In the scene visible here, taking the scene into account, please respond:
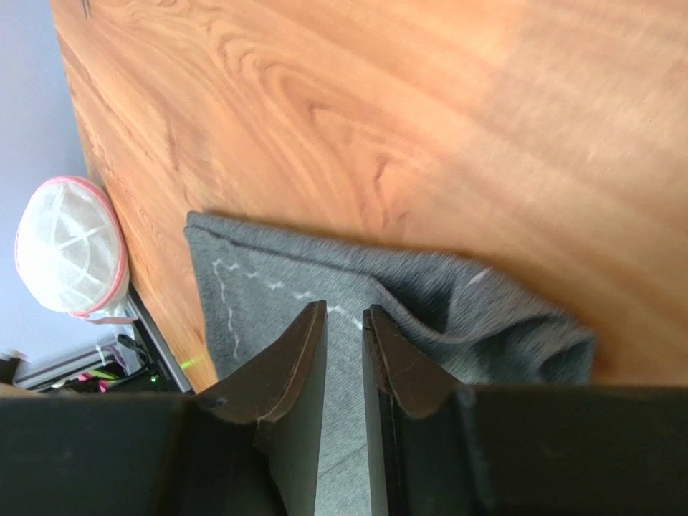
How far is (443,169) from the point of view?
13.2cm

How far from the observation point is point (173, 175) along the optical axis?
0.328m

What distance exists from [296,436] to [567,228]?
7.7cm

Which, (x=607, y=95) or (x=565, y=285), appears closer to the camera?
(x=607, y=95)

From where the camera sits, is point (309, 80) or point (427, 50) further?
point (309, 80)

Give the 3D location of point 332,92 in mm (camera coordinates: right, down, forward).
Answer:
(-4, -58, 161)

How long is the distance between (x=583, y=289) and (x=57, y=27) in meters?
0.583

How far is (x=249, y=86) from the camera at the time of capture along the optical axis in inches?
8.11

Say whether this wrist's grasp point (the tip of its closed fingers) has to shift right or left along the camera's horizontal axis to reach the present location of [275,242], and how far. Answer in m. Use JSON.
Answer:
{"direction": "left", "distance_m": 0.032}

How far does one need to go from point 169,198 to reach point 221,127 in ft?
0.433

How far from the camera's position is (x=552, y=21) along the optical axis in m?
0.097

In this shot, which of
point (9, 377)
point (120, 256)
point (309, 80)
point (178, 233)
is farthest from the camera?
point (120, 256)

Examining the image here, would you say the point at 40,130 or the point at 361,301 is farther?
the point at 40,130

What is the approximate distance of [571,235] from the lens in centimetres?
10.8

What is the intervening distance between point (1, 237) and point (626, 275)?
76.5cm

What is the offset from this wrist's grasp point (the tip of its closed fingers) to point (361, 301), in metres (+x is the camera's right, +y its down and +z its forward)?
(0.007, 0.000, 0.027)

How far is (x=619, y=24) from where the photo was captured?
0.286 ft

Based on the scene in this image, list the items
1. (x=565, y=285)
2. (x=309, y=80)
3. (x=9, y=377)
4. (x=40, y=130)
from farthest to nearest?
(x=40, y=130), (x=9, y=377), (x=309, y=80), (x=565, y=285)

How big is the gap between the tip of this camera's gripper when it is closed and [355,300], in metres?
0.032

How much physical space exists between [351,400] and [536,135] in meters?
0.150

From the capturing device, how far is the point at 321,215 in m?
0.190

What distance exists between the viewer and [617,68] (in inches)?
3.54

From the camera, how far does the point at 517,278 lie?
124mm

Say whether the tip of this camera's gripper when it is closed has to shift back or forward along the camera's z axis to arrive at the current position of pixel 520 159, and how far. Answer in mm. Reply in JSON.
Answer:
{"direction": "back", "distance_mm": 37}

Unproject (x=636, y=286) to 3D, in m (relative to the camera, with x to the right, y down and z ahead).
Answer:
(0.064, 0.006, 0.100)

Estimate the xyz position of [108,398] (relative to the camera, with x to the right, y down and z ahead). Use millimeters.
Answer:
(-18, 11, 35)
